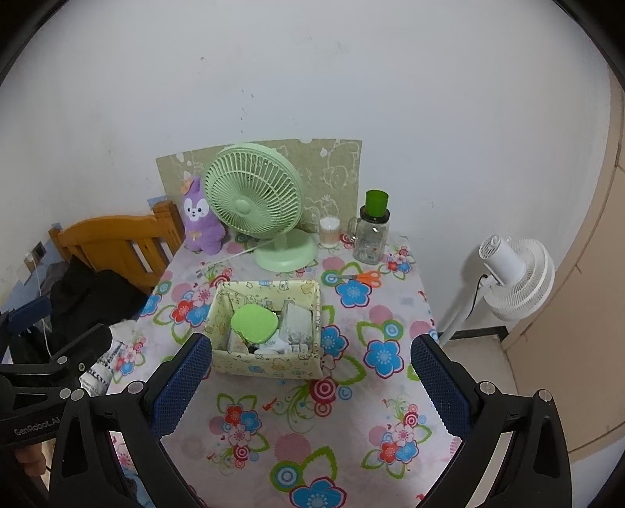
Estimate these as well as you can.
What distance separates the pale yellow patterned box at 270,367 from the green cap at 376,203? Report lengths in cm. Just the number.
40.3

What distance separates the green desk fan at 254,199 from the white floor fan at 512,274? Report lengths in cm. Just the number.
74.6

What distance separates the green rounded lid at 254,322 from the purple plush rabbit at 199,221? Report lengths in cm. Just the number.
35.7

